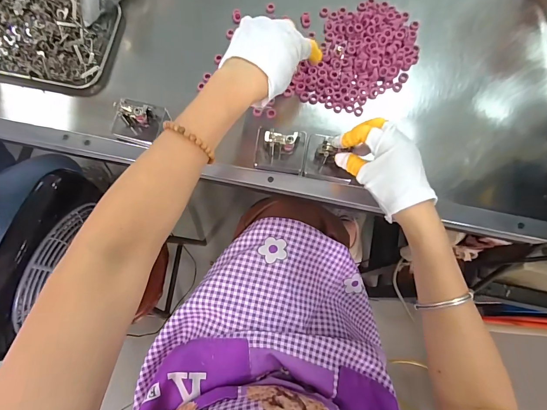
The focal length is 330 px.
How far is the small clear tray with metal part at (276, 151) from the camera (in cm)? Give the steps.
Edges: (255, 148), (304, 154)
Real span ~ 6.3 cm
Span in pixels = sqrt((304 - 255)**2 + (154 - 148)**2) = 49 px
Depth = focal length * real span / span in pixels = 330 * 6.3 / 49 = 42.4 cm
